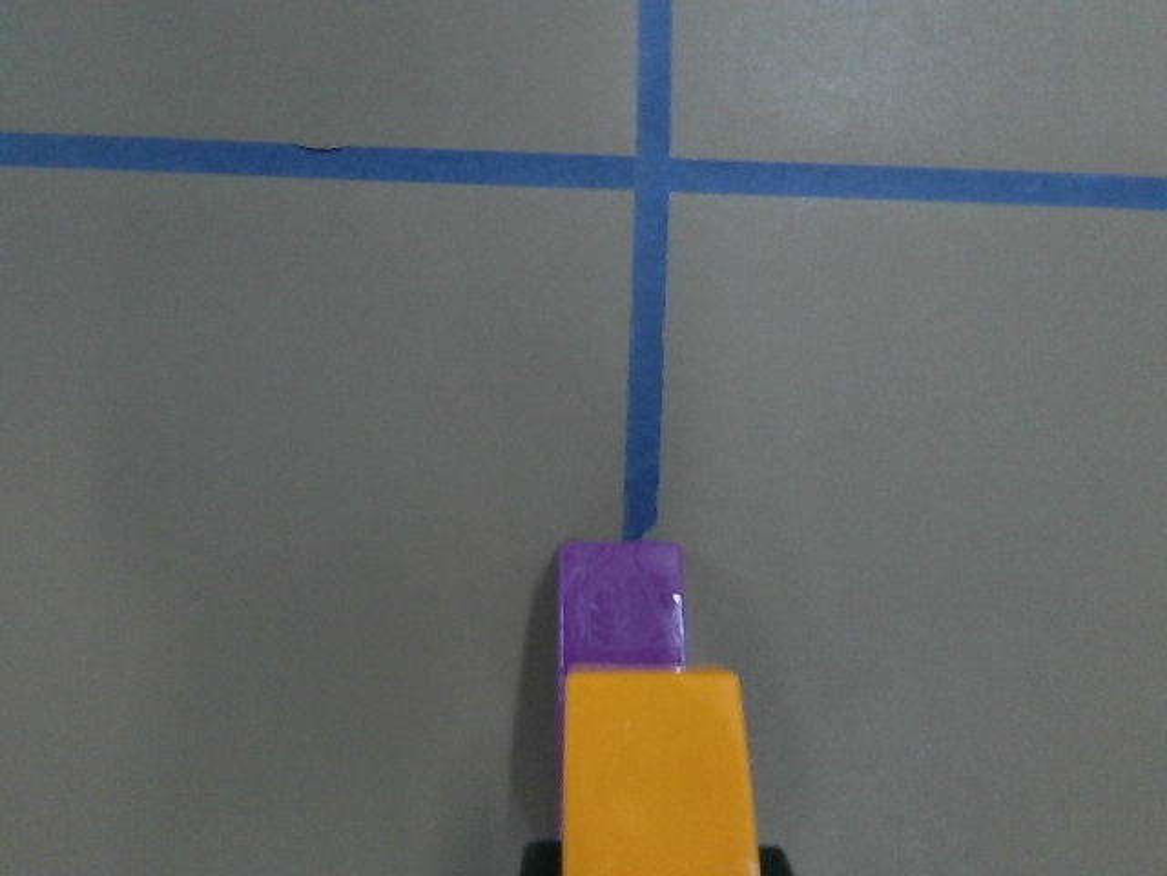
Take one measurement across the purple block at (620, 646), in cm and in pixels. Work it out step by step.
Physical size ≈ 2.9 cm
Edge pixels: (560, 646), (684, 646)
Size in pixels = 684 - 560 = 124 px
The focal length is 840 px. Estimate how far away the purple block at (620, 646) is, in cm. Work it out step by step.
Depth = focal length · physical size / size in pixels = 840 · 2.9 / 124 = 19.6 cm
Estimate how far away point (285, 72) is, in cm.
24.3
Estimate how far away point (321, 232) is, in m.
0.240
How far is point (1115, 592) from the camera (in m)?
0.234
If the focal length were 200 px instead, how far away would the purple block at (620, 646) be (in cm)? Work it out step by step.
Depth = focal length · physical size / size in pixels = 200 · 2.9 / 124 = 4.7 cm
